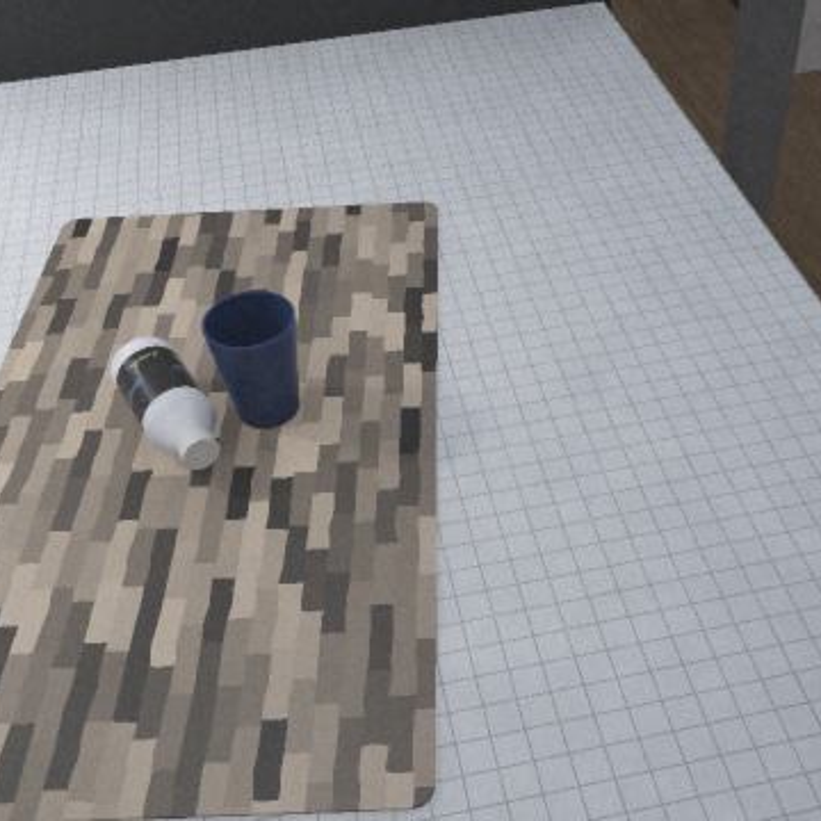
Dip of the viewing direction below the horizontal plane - 43°
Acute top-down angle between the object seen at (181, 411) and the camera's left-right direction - 60°
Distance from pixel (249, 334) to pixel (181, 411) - 10 cm
